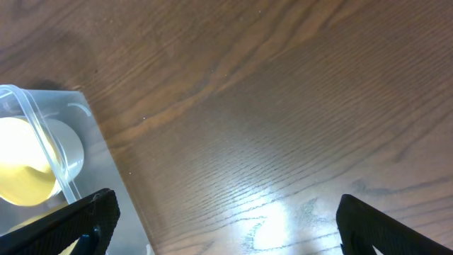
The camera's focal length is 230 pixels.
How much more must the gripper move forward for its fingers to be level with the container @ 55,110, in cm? Around 18.3 centimeters.
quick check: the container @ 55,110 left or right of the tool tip Left.
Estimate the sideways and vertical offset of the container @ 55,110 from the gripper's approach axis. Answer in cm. Left by 20.4 centimeters and down by 2.5 centimeters.
